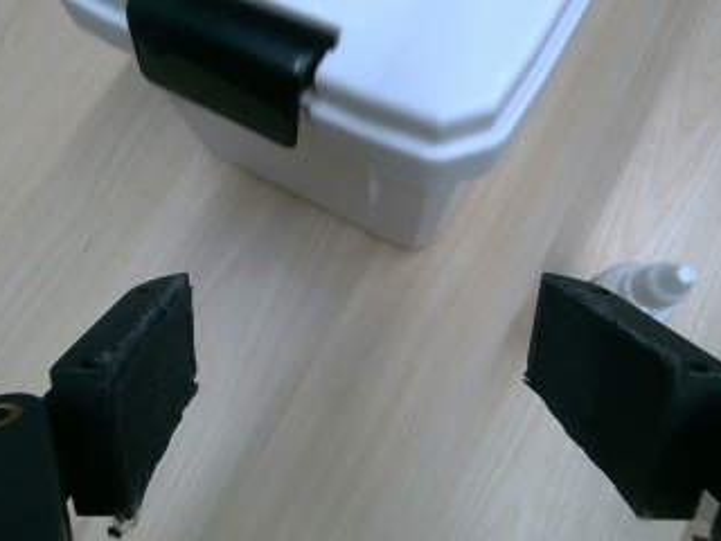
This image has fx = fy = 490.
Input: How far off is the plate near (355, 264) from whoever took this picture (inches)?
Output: not in view
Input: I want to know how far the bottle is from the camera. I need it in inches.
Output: 7.6 inches
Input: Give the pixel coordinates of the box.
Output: (429, 68)
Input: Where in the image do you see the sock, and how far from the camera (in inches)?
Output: not in the image
